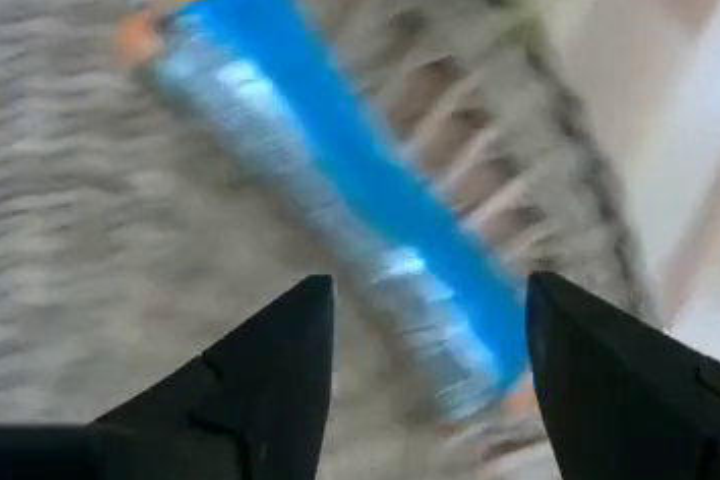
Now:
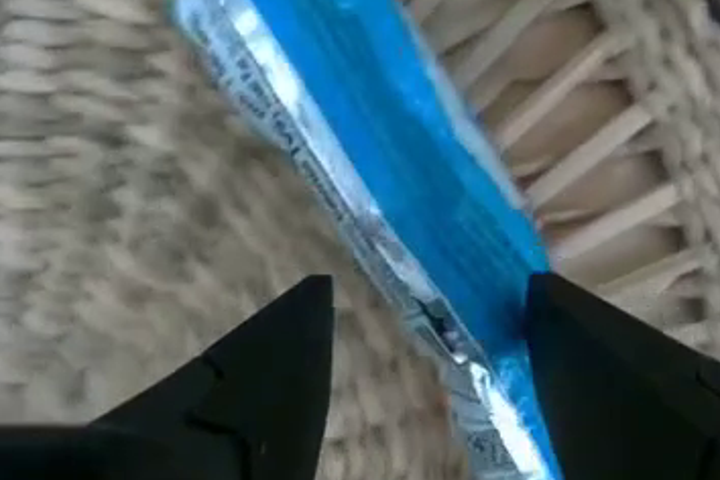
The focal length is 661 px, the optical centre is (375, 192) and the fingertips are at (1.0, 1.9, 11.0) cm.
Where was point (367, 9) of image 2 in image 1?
[313, 68]
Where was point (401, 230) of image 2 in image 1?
[364, 218]
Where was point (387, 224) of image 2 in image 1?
[354, 214]
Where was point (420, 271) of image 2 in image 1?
[381, 245]
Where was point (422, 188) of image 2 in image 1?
[371, 187]
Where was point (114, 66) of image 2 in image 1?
[113, 127]
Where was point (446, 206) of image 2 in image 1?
[389, 199]
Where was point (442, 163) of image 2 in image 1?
[379, 174]
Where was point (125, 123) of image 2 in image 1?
[124, 172]
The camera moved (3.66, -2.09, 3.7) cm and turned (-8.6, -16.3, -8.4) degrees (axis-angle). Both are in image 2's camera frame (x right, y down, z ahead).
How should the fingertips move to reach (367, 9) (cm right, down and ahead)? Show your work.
Same point in image 1: (313, 68)
Lens distortion: small
Without the rotation = (313, 68) rotated by (8.6, 16.3, 8.4) degrees = (532, -36)
Shift in x = 532 - 367 = 165 px
Pixels from centre = 532 - 375 = 157 px
Depth = (focal length × move right - pixels from centre × move ahead) / shift = (661 × 3.66 - 157 × 3.7) / 165 = (2419.26 - 580.9) / 165 = 1838.36 / 165 = 11.1 cm
Right of the camera = (x - centre x) × depth / focal length = (367 - 375) × 11.1 / 661 = -0.1 cm
Down from the camera = (y - centre y) × depth / focal length = (9 - 192) × 11.1 / 661 = -3.1 cm
Offset = (right, down, depth) - fingertips = (-0.1, -3.1, 11.1) - (1.0, 1.9, 11.0) = (-1.1, -5.0, 0.1) cm
Between the fingers? no
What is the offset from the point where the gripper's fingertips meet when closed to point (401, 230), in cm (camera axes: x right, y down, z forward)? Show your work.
Same point in image 1: (364, 218)
Lens distortion: small
Without the rotation = (364, 218) rotated by (8.6, 16.3, 8.4) degrees = (560, 130)
Shift in x = 560 - 401 = 159 px
Pixels from centre = 560 - 375 = 185 px
Depth = (focal length × move right - pixels from centre × move ahead) / shift = (661 × 3.66 - 185 × 3.7) / 159 = (2419.26 - 684.5) / 159 = 1734.76 / 159 = 10.9 cm
Right of the camera = (x - centre x) × depth / focal length = (401 - 375) × 10.9 / 661 = 0.4 cm
Down from the camera = (y - centre y) × depth / focal length = (230 - 192) × 10.9 / 661 = 0.6 cm
Offset = (right, down, depth) - fingertips = (0.4, 0.6, 10.9) - (1.0, 1.9, 11.0) = (-0.6, -1.3, -0.1) cm
Between the fingers? maybe
